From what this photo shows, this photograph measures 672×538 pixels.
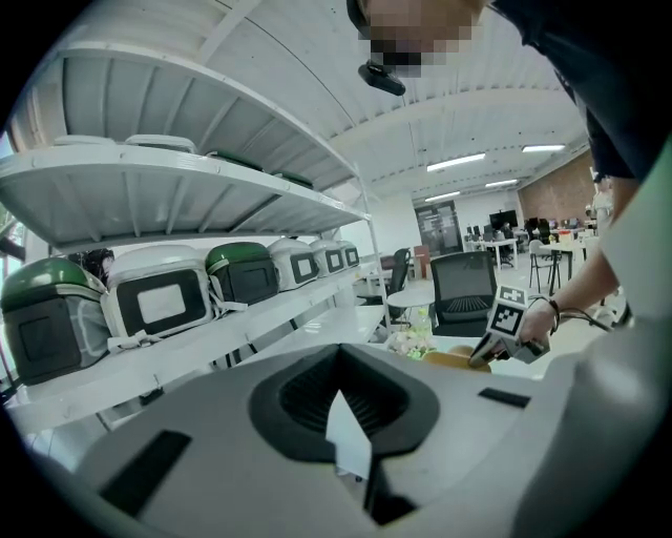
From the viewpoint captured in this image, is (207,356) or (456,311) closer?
(207,356)

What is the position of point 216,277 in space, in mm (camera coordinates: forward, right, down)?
(447, -391, 33)

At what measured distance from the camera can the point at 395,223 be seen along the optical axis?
15.267 feet

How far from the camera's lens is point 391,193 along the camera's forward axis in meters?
4.525

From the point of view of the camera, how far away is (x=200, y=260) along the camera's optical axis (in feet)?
1.280

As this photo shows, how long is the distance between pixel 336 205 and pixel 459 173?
15.879 ft

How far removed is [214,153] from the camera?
42.8cm

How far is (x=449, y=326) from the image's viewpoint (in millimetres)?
1032

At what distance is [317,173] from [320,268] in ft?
2.652

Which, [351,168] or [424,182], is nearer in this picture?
[351,168]

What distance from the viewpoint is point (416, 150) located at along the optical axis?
7.919ft

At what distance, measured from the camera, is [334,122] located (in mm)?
1632

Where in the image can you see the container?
[453,359]

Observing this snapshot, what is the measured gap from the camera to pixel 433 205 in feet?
14.293

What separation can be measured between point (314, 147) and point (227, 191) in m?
0.672

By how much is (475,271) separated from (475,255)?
0.119 metres

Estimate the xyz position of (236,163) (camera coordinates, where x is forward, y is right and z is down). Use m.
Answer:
(0.506, -0.399, -0.418)

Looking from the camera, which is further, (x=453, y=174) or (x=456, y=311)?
(x=453, y=174)
